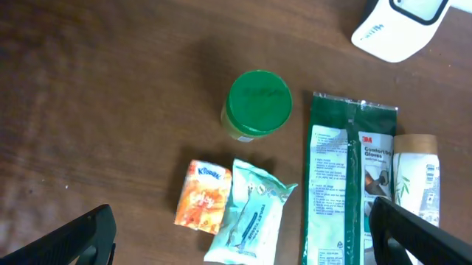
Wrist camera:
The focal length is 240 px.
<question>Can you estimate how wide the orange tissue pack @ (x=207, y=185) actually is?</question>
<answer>The width of the orange tissue pack @ (x=207, y=185) is 5.2 cm.</answer>
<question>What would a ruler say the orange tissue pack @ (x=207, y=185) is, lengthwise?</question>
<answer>Measured along its longest side, the orange tissue pack @ (x=207, y=185) is about 7.5 cm.</answer>
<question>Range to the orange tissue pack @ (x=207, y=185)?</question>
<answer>In camera coordinates, the orange tissue pack @ (x=207, y=185) has a depth of 27.6 cm.</answer>
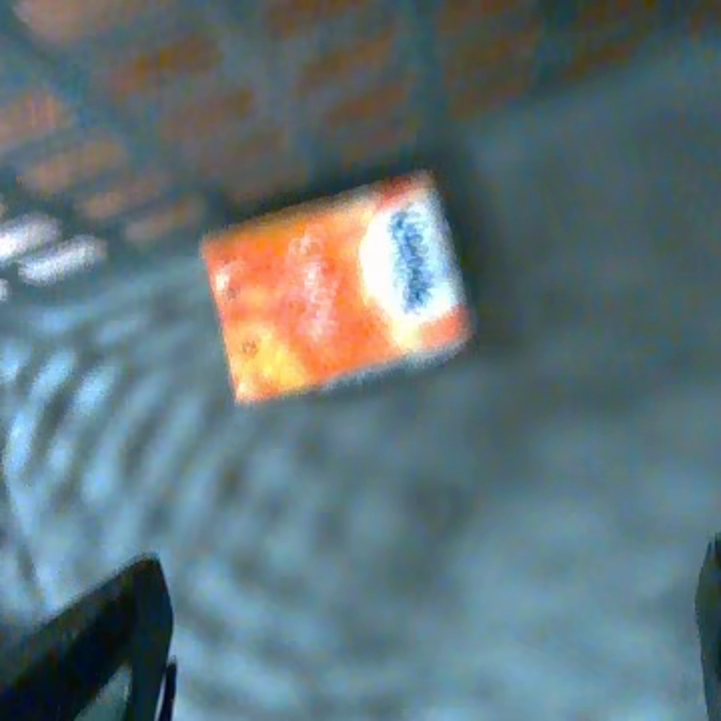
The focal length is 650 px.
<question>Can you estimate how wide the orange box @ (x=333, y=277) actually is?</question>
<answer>The width of the orange box @ (x=333, y=277) is 7.4 cm.</answer>
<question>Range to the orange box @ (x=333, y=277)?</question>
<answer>In camera coordinates, the orange box @ (x=333, y=277) has a depth of 19.7 cm.</answer>
